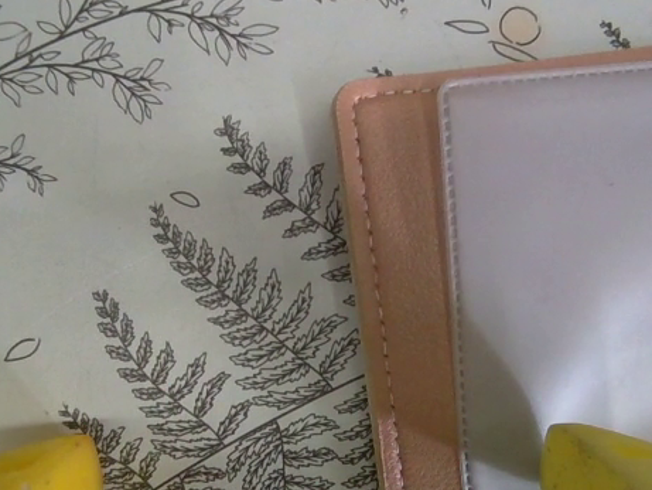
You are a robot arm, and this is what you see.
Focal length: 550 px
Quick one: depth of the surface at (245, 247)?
Roughly 9.8 centimeters from the viewpoint.
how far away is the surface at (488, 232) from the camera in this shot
Approximately 9.7 centimeters.
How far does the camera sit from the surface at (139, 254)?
9.7 centimeters.
